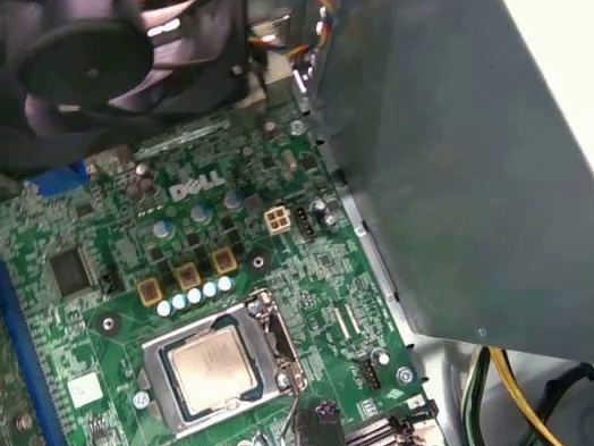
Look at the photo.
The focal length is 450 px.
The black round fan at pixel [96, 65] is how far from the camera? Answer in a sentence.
Looking through the camera, the black round fan at pixel [96, 65] is about 4.8 inches away.
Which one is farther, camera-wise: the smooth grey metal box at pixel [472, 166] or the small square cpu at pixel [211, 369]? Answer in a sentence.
Of the pair the smooth grey metal box at pixel [472, 166] and the small square cpu at pixel [211, 369], the one farther out is the small square cpu.
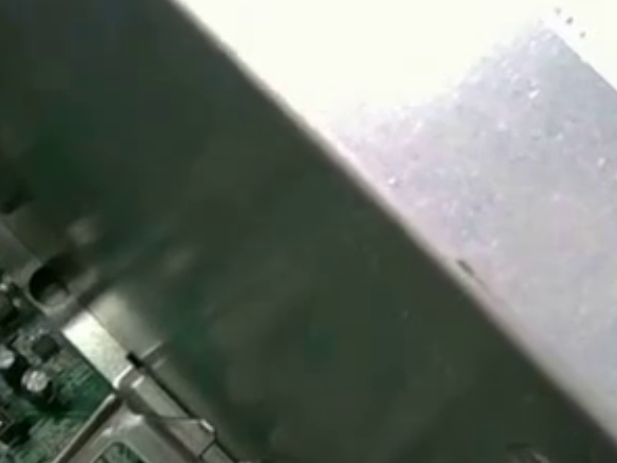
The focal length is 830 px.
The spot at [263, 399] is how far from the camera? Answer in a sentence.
Looking through the camera, the spot at [263, 399] is about 4.8 inches away.
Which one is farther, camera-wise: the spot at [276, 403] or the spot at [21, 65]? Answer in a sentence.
Of the pair the spot at [276, 403] and the spot at [21, 65], the one farther out is the spot at [276, 403].
